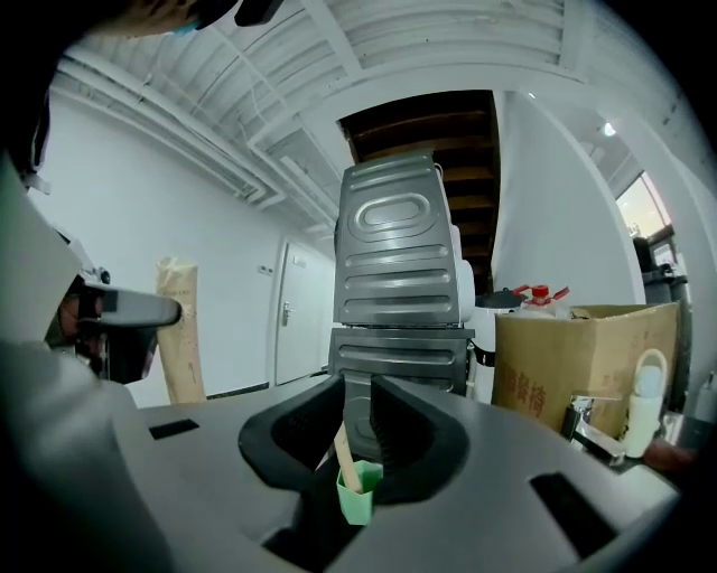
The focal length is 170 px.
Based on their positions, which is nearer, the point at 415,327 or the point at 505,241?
the point at 415,327

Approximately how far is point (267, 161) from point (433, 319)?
1839mm

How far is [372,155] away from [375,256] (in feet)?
4.270

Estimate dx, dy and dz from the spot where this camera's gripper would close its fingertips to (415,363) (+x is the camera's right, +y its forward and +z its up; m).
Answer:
(0.193, 0.412, -0.190)

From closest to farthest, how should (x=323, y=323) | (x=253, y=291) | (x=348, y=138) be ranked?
(x=348, y=138)
(x=253, y=291)
(x=323, y=323)

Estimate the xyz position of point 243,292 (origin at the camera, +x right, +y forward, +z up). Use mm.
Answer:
(-1281, 1673, -33)

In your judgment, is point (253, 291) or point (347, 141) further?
point (253, 291)

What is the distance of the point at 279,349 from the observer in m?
2.024

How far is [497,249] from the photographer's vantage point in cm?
157.2

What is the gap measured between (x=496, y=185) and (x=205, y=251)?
9.180 ft

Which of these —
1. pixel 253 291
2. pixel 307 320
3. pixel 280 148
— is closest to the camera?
pixel 280 148

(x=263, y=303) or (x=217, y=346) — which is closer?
(x=217, y=346)

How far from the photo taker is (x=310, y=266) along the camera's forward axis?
272.8 cm

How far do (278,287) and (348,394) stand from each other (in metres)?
1.872

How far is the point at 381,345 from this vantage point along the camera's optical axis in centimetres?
57.2

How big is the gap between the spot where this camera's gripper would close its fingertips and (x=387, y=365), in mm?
503

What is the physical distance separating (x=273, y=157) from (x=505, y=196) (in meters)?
2.327

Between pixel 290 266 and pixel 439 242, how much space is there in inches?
85.79

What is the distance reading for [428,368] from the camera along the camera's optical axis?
499 millimetres

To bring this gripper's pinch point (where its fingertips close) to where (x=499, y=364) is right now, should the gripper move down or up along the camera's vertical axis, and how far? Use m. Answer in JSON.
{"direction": "down", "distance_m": 0.271}

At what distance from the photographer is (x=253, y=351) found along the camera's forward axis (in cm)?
171.5

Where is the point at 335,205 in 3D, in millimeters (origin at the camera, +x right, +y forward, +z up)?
(-292, 1986, 1063)

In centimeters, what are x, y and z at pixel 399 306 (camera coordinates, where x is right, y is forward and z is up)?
(14.1, 57.5, -5.7)

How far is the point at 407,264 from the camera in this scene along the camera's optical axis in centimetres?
59.1

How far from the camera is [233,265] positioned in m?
1.569

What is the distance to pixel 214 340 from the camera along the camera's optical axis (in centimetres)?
132.7

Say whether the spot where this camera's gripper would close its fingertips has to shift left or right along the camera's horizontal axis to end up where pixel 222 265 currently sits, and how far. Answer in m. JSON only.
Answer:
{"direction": "left", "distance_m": 1.392}
